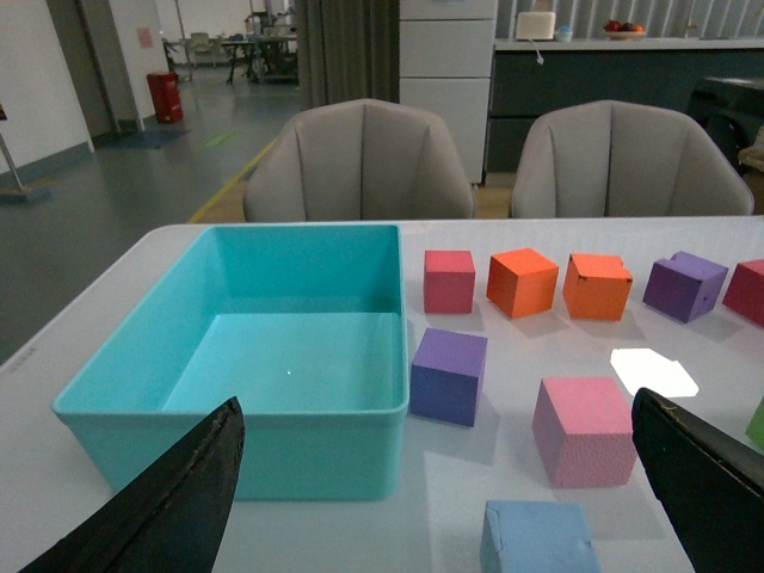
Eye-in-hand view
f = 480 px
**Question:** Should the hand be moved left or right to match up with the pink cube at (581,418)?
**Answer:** Right.

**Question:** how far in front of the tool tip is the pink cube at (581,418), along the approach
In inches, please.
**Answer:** 6.8 in.

